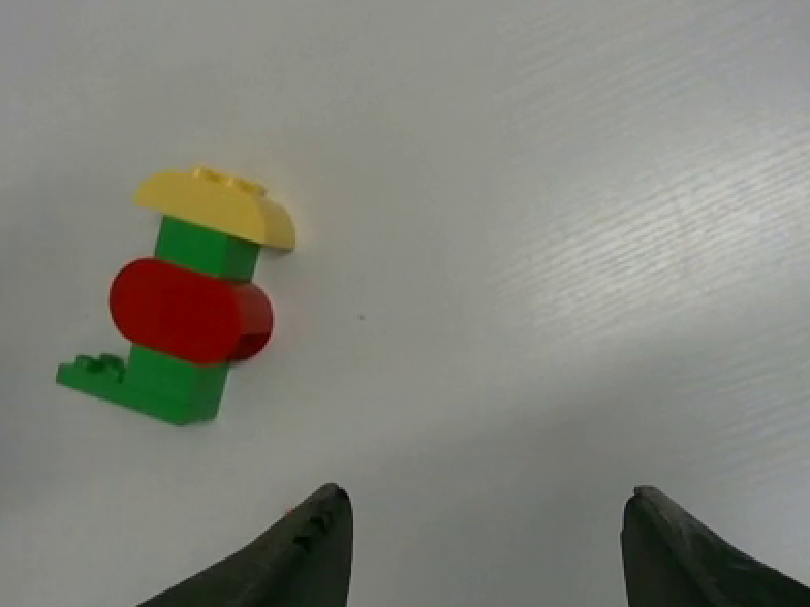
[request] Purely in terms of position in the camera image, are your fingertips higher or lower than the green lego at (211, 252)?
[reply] lower
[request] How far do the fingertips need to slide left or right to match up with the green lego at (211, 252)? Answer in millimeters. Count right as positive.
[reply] -112
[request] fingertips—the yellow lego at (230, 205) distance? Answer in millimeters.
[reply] 227
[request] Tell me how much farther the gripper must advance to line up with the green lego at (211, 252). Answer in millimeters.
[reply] 176
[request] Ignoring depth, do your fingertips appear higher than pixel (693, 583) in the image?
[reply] yes
